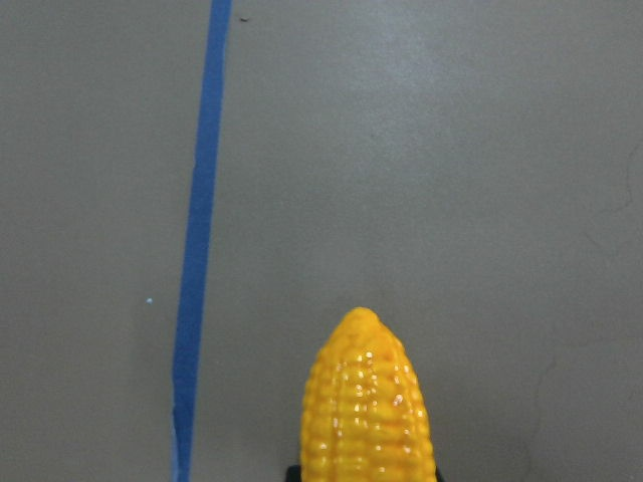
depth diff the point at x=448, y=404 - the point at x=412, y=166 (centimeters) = -3
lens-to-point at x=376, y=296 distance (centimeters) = 18
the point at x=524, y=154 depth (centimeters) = 20
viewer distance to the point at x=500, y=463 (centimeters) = 16
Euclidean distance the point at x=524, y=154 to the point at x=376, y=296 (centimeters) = 9
